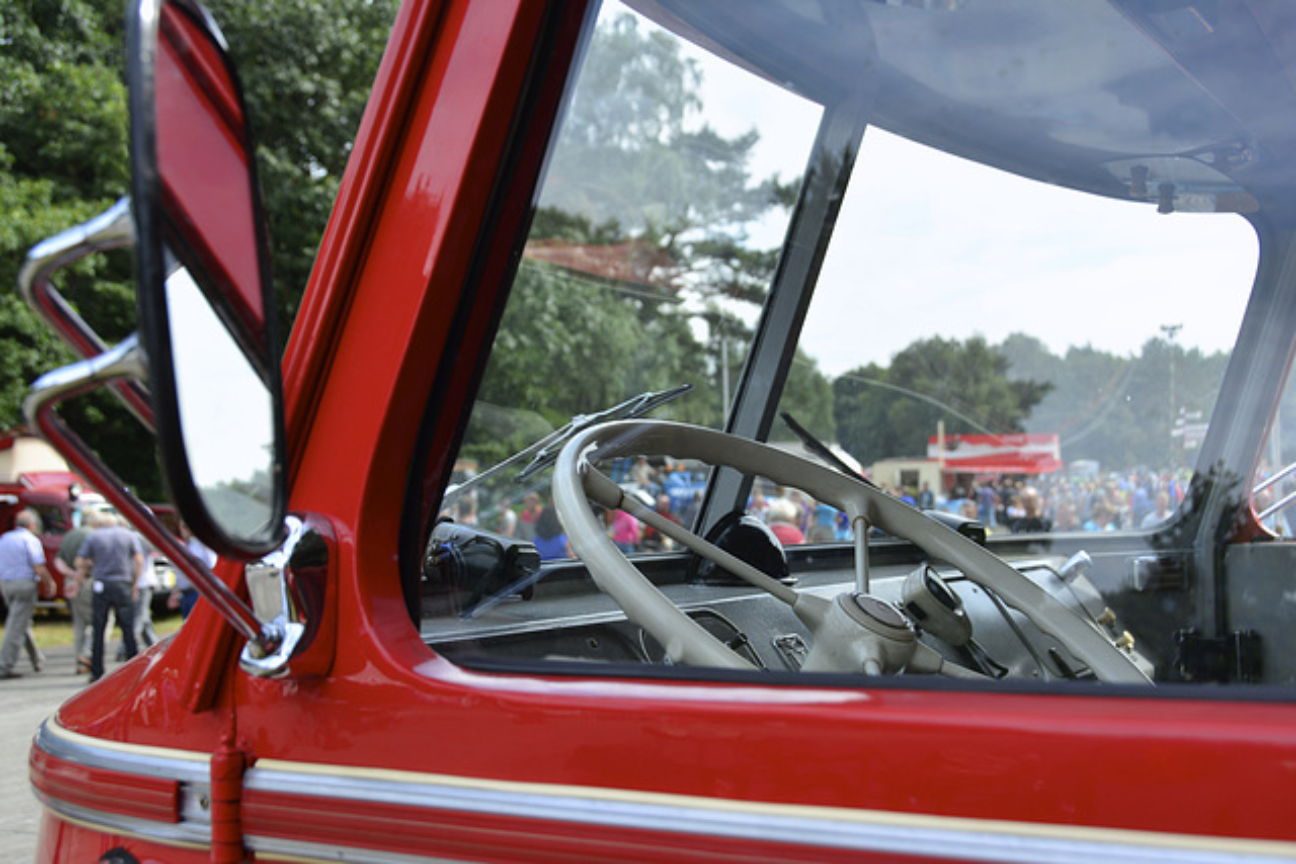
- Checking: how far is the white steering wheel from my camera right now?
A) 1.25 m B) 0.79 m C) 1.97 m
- A)
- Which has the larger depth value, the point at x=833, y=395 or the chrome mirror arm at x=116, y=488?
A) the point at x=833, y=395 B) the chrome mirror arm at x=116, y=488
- A)
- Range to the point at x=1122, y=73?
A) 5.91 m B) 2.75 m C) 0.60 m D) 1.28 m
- D)
